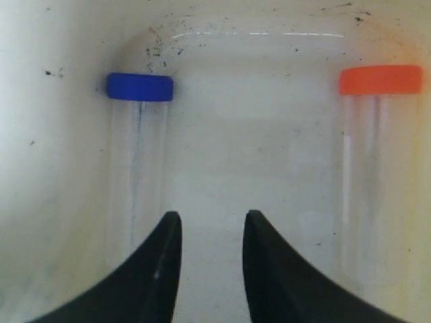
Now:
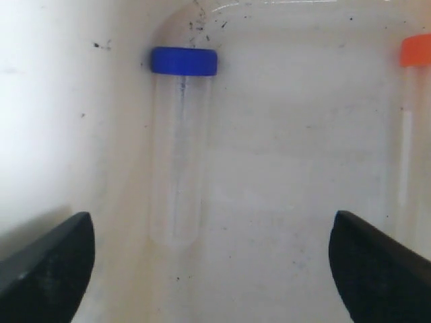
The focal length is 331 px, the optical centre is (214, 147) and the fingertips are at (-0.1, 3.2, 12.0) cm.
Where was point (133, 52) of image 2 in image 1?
[88, 78]
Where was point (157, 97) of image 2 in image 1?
[114, 122]
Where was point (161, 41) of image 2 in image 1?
[119, 66]
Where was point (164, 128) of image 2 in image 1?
[121, 152]
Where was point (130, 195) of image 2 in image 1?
[83, 221]
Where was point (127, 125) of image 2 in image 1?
[81, 150]
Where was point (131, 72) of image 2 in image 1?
[86, 98]
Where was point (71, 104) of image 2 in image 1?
[17, 132]
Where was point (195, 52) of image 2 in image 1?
[150, 79]
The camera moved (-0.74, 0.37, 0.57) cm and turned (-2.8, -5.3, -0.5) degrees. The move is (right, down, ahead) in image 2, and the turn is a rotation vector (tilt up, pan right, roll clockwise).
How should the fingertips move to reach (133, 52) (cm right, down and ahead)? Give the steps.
Same point in image 1: (88, 78)
Lens distortion: small, but there's too little parallax to triangulate reliably
Depth ≈ 16.2 cm
Right of the camera = (x − centre x) × depth ÷ focal length = (133 − 214) × 16.2 ÷ 331 = -4.0 cm
Down from the camera = (y − centre y) × depth ÷ focal length = (52 − 147) × 16.2 ÷ 331 = -4.6 cm
Offset = (right, down, depth) − fingertips = (-4.0, -4.6, 16.2) − (-0.1, 3.2, 12.0) = (-3.9, -7.8, 4.2) cm
If I closed now, would that point be between the fingertips? no
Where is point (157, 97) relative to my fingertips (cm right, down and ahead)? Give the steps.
Same point in image 1: (114, 122)
Lens distortion: small
Without the rotation = (114, 122) rotated by (2.8, 5.3, 0.5) degrees = (146, 106)
Shift in x = 146 − 157 = -11 px
Pixels from centre = 146 − 214 = -68 px
Depth = (focal length × move right − pixels from centre × move ahead) ÷ shift = (331 × (-0.74) − (-68) × 0.57) ÷ (-11) = (-244.94 − (-38.76)) ÷ (-11) = -206.18 ÷ (-11) = 18.7 cm
Right of the camera = (x − centre x) × depth ÷ focal length = (157 − 214) × 18.7 ÷ 331 = -3.2 cm
Down from the camera = (y − centre y) × depth ÷ focal length = (97 − 147) × 18.7 ÷ 331 = -2.8 cm
Offset = (right, down, depth) − fingertips = (-3.2, -2.8, 18.7) − (-0.1, 3.2, 12.0) = (-3.1, -6.0, 6.7) cm
If I closed now, would that point be between the fingertips? no
